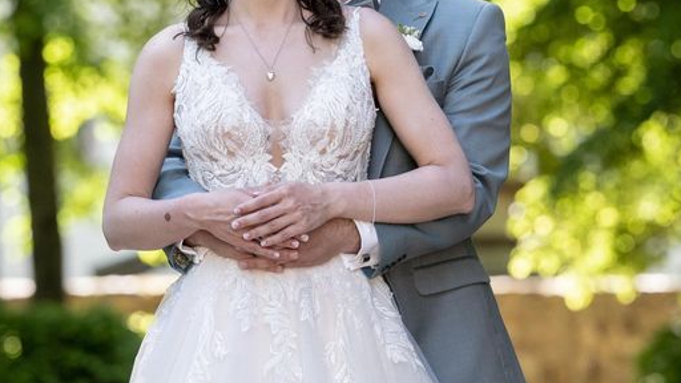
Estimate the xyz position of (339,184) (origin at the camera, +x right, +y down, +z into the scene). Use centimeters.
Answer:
(0, -2, 469)

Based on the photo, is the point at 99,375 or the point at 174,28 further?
the point at 99,375

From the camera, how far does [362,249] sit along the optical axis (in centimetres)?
477

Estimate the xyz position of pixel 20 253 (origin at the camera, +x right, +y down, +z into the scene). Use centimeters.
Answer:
(-562, 109, 3733)

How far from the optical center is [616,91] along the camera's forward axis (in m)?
20.3

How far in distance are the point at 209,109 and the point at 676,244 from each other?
19.2m

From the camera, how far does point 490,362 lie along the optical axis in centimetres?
506

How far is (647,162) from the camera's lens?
2067 centimetres

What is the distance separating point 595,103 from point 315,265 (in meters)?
15.9

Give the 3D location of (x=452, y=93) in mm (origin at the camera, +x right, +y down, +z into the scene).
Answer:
(266, -231, 5038)

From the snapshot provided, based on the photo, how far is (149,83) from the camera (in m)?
4.86

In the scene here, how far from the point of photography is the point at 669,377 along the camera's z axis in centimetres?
1981

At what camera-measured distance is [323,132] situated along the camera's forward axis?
188 inches

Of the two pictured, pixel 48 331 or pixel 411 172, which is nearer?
pixel 411 172

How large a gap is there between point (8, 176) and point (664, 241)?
40.2ft

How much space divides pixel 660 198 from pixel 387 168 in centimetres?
1678

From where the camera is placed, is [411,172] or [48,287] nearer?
[411,172]

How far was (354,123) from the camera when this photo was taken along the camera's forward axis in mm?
4789

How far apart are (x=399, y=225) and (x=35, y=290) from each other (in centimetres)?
1618

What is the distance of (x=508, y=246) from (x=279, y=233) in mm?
24940

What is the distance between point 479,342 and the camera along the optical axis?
5.05m
